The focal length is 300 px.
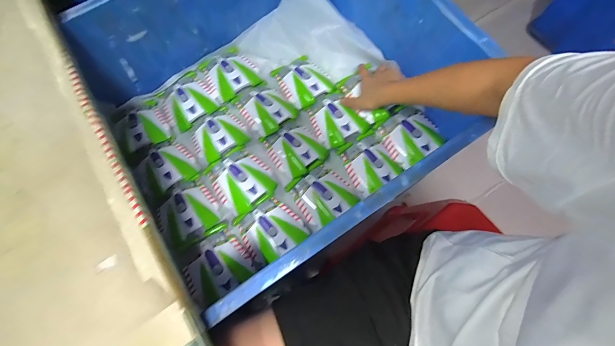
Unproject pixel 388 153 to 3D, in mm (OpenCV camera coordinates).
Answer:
(156, -38, 572)

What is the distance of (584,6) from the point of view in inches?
39.99

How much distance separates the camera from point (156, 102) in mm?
624

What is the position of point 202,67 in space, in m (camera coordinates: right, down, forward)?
(-0.227, -0.227, 0.643)

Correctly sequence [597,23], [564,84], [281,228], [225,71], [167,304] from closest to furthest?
[564,84]
[167,304]
[281,228]
[225,71]
[597,23]

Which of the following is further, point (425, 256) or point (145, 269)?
point (425, 256)

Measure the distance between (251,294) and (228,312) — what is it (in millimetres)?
29

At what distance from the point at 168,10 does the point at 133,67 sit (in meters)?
0.161

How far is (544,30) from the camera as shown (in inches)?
45.08

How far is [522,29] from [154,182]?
1577 mm

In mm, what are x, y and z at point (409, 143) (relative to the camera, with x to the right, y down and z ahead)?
(192, -56, 559)

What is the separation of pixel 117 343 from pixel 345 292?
10.23 inches

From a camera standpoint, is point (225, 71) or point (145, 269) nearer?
point (145, 269)

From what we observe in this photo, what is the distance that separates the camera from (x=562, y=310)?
0.174m

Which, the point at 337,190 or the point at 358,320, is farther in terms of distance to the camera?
the point at 337,190

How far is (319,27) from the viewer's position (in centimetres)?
64.0

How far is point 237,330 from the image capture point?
36.4cm

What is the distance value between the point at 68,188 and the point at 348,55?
0.543 m

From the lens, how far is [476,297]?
330 mm

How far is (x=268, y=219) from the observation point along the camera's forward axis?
532mm

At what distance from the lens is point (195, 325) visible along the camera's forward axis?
0.275m

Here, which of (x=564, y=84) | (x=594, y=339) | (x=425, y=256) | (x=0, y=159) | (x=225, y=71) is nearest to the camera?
(x=594, y=339)

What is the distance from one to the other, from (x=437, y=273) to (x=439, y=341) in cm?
7.7
